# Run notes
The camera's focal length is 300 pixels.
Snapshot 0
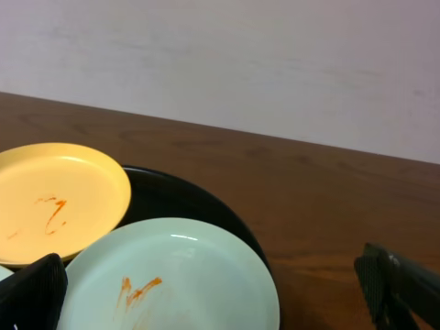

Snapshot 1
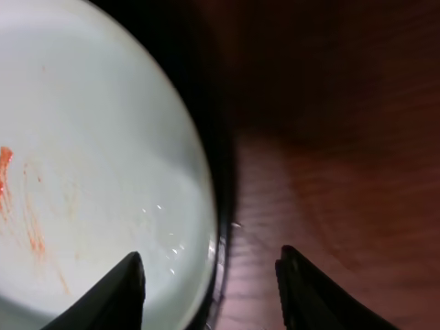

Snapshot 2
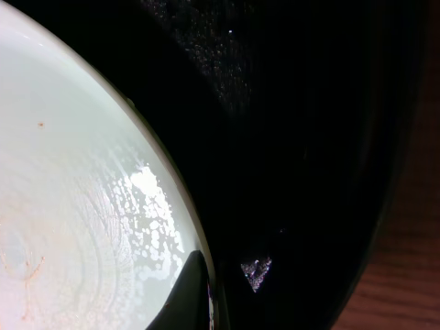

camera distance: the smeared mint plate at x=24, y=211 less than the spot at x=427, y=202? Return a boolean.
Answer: False
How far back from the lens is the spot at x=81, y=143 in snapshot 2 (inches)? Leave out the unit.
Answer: 3.7
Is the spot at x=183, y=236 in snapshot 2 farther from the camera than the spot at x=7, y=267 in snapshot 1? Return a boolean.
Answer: False
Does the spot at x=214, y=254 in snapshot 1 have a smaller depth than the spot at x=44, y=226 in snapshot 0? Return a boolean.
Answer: True
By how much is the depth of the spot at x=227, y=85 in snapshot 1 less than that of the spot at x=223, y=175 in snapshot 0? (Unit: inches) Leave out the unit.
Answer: 12.9
